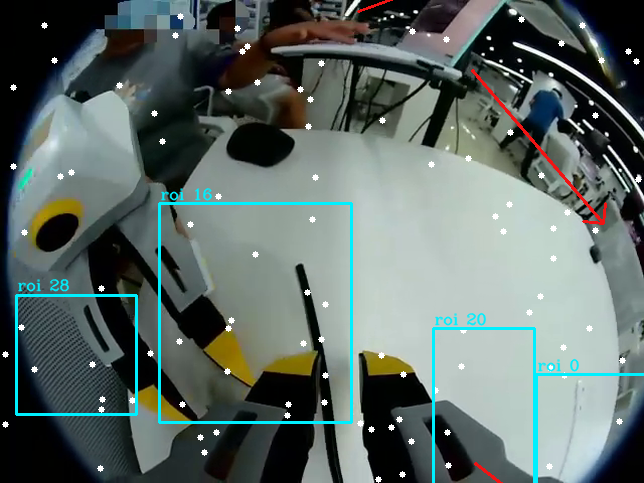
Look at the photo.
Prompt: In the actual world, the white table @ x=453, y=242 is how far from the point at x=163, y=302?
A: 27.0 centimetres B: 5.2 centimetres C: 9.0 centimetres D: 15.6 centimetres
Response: A

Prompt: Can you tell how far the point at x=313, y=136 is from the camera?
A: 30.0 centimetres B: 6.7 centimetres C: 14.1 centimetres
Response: A

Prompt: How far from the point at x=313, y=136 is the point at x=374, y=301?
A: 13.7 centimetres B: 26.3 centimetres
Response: B

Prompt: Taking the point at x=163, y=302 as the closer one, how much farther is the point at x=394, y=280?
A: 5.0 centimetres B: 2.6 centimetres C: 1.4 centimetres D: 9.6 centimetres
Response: D

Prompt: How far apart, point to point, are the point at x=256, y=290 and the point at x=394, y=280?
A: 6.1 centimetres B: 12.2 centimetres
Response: B

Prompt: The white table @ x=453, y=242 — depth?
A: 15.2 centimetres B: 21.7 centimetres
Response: B

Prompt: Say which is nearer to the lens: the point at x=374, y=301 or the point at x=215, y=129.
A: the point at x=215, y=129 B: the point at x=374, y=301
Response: B

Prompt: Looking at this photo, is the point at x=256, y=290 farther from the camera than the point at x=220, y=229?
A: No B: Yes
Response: A

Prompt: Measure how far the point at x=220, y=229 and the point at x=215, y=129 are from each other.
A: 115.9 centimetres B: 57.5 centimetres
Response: B

